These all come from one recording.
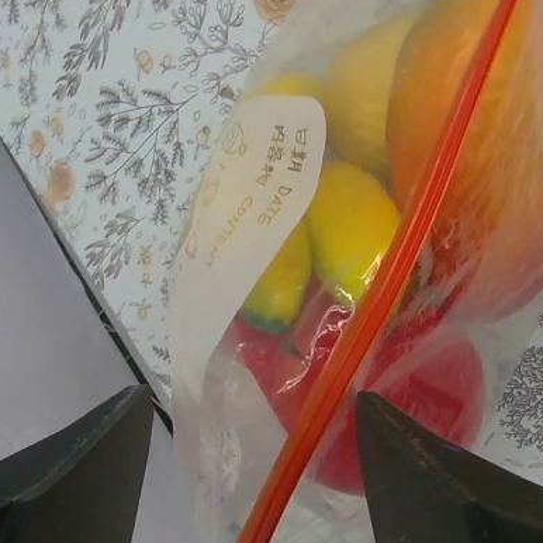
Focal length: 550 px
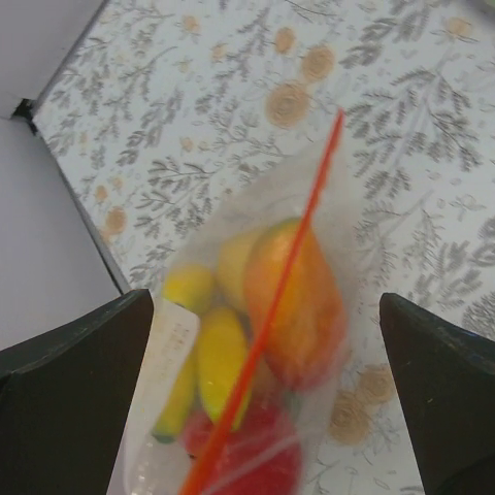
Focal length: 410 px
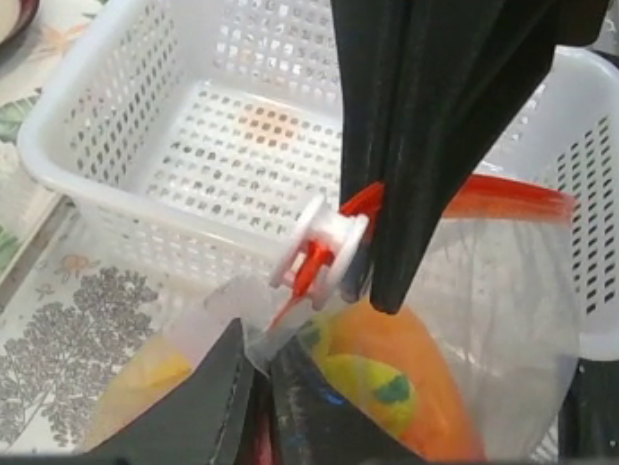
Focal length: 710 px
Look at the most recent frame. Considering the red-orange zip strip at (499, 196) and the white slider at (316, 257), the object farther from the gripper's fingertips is the red-orange zip strip.
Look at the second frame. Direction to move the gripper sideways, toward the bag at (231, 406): left.
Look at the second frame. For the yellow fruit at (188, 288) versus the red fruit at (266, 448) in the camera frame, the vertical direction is up.
